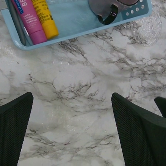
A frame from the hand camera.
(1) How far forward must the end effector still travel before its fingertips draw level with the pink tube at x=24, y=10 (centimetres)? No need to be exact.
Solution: 18
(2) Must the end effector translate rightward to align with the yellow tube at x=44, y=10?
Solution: No
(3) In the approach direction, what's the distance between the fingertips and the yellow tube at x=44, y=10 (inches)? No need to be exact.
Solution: 8
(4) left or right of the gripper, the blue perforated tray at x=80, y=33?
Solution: right
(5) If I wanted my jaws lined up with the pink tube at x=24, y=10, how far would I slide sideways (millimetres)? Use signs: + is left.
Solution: 90
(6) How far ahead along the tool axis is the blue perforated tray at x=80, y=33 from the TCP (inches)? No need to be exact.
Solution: 6
